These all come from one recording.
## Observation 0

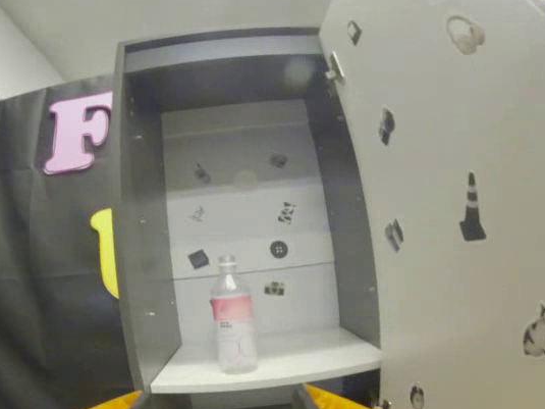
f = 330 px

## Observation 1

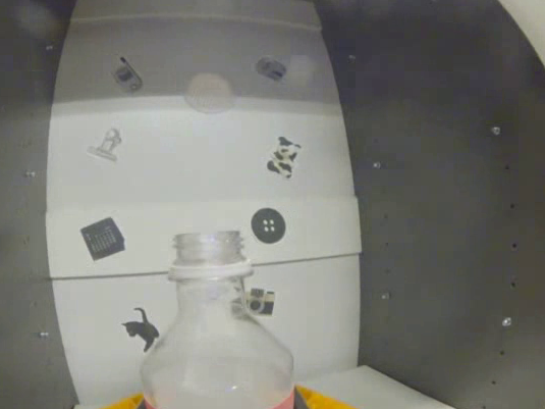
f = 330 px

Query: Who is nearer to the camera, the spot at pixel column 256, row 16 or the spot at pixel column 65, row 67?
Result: spot at pixel column 65, row 67
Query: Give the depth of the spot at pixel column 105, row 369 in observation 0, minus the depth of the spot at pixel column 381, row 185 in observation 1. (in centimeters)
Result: 41.6
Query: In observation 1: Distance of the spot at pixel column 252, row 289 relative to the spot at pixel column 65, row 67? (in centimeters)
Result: 40.2
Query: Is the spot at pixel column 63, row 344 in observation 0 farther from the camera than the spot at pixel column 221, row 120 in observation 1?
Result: Yes.
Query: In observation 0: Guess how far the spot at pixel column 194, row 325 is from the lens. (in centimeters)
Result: 69.2
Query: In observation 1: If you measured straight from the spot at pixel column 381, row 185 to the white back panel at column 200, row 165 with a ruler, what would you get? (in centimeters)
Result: 21.1
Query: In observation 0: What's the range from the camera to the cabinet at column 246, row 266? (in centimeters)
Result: 74.3
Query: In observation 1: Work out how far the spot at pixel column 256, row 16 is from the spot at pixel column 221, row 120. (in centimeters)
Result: 23.2
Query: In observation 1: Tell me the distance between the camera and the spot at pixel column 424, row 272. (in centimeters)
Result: 29.7
